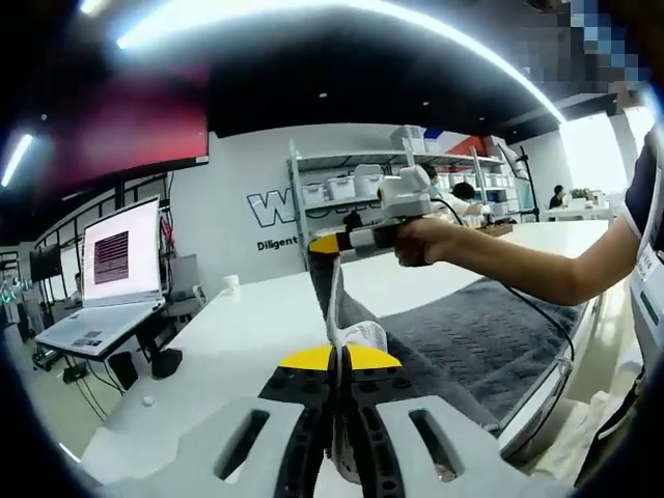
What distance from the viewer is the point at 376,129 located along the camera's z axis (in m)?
2.699

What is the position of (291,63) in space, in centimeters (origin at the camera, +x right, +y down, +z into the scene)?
(-47.5, -196.0, 166.3)

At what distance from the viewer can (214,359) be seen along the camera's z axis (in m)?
0.238

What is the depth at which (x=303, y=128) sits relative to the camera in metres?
2.483

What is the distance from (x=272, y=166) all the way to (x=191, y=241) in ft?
4.404

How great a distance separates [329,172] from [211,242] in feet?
5.193

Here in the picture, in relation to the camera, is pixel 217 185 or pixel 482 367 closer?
pixel 482 367

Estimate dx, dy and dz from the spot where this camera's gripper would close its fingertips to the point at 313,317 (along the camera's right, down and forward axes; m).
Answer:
(-0.035, 0.066, 0.236)

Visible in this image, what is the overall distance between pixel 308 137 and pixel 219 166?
1.178 meters

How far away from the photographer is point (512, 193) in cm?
275.4

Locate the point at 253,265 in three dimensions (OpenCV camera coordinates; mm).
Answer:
(-947, 180, 2401)

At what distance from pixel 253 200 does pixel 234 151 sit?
0.704 meters

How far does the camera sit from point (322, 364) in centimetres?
8.9

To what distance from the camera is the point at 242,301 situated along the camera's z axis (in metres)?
0.545

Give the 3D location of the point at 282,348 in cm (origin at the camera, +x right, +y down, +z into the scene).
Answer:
(-7.0, 12.9, 26.1)

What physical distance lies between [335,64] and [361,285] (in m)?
2.450

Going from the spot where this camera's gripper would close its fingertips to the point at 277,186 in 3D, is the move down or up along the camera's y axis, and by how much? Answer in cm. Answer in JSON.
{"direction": "up", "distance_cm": 80.1}

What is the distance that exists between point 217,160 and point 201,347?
105.24 inches

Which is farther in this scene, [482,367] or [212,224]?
[212,224]

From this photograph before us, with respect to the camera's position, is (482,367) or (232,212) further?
(232,212)

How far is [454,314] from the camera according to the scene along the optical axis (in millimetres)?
260

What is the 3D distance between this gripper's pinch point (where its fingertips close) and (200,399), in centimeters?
17.0

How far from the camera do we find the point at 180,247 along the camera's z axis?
86.23 inches

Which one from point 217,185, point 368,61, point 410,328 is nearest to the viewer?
point 410,328

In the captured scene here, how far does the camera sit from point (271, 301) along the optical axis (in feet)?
1.670

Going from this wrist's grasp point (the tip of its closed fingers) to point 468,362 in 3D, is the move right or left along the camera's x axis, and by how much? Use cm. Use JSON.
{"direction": "right", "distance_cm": 12.5}

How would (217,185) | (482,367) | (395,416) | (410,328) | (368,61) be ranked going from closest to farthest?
(395,416)
(482,367)
(410,328)
(368,61)
(217,185)
